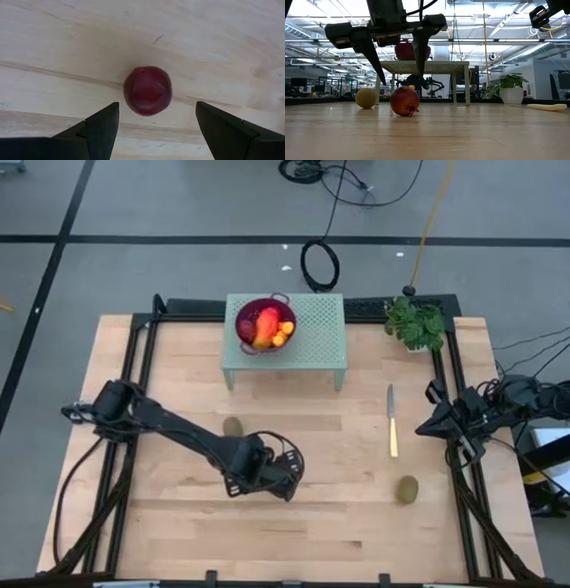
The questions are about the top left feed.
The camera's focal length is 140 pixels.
1. Is the dark red ball fruit at (147, 90) still farther away than 40 mm along the line the tool tip is pointing?
no
2. What lateral offset do the fingertips have to make up to be aligned with the dark red ball fruit at (147, 90)? A rough figure will do.
Seen from the wrist camera, the dark red ball fruit at (147, 90) is offset from the fingertips by 7 mm to the left.
